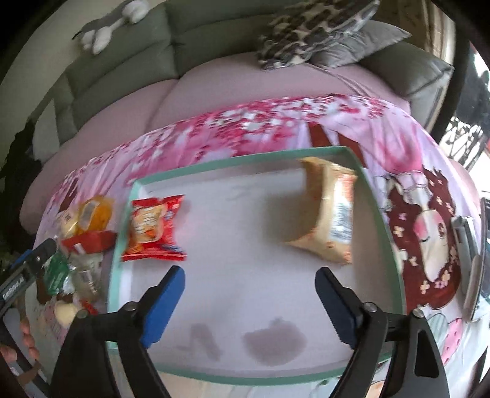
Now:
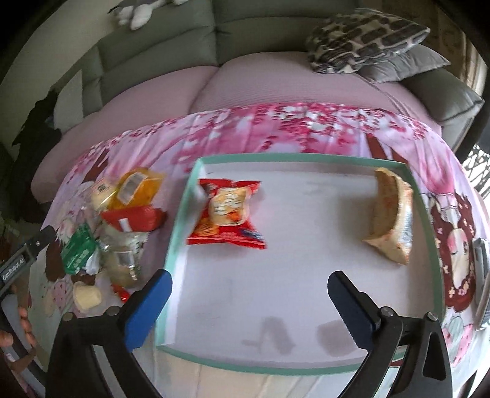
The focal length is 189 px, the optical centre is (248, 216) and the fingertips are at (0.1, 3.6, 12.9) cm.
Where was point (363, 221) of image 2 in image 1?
[292, 221]
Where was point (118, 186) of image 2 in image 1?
[79, 215]
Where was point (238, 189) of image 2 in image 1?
[156, 207]
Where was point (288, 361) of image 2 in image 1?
[219, 368]
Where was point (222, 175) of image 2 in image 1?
[156, 193]
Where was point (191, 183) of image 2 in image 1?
[129, 206]
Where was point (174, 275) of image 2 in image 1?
[120, 288]
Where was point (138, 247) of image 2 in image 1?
[96, 266]
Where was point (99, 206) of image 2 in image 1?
[66, 234]
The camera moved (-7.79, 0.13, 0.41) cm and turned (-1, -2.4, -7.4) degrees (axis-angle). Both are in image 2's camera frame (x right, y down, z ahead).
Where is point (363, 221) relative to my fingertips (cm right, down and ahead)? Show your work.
In image 1: (292, 221)
Lens distortion: too large to triangulate
Depth by eye ≈ 18.8 cm
Right of the camera ≈ 13.2 cm
Down from the camera ≈ 0.6 cm
From the fingertips = (right, down, depth) − fingertips = (13.2, 0.6, 18.8) − (0.1, 3.6, 12.9) = (13.1, -3.0, 5.9) cm
Between the fingers? no
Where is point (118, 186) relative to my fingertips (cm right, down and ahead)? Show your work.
In image 1: (79, 215)
Lens distortion: too large to triangulate
Depth by eye ≈ 21.8 cm
Right of the camera ≈ -18.3 cm
Down from the camera ≈ -4.1 cm
From the fingertips = (right, down, depth) − fingertips = (-18.3, -4.1, 21.8) − (0.1, 3.6, 12.9) = (-18.4, -7.7, 8.9) cm
Between the fingers? no
